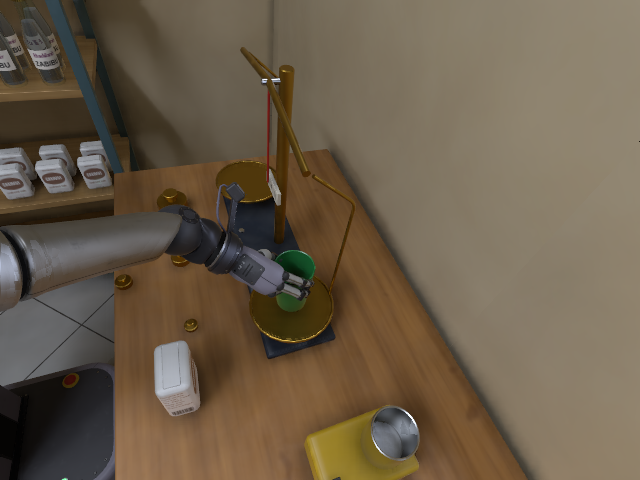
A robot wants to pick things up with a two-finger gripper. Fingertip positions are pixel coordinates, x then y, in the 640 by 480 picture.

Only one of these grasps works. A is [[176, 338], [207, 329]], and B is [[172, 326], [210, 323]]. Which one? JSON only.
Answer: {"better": "B", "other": "slips"}

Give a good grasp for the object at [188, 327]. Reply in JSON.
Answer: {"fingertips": [[180, 341], [202, 311]]}

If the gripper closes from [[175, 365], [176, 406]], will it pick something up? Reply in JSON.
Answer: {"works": false, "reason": "finger_hits_object"}

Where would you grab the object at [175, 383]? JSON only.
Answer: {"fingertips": [[150, 379], [199, 366]]}

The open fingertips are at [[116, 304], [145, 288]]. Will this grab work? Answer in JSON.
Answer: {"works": false, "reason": "misses"}

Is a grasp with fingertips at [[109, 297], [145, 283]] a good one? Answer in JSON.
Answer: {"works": false, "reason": "slips"}

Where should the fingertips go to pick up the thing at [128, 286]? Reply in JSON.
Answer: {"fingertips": [[106, 291], [141, 276]]}

